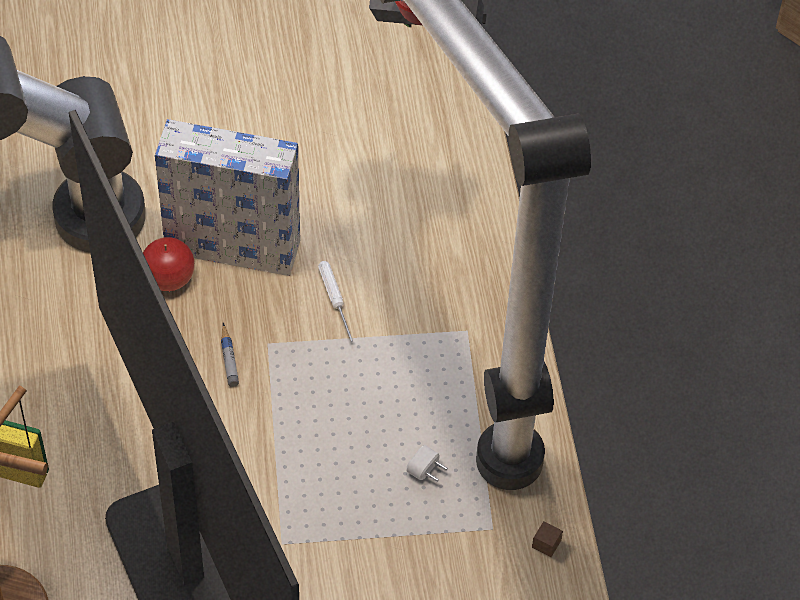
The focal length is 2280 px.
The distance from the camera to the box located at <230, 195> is 9.1 ft.
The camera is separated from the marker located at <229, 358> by 9.2 ft.
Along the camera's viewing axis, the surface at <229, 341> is 9.3 ft out.
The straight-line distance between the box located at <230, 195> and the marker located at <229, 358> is 0.7 ft.
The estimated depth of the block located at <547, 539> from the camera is 8.8 ft.
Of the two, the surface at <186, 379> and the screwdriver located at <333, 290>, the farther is the screwdriver located at <333, 290>.
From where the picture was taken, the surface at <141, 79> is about 10.1 ft away.
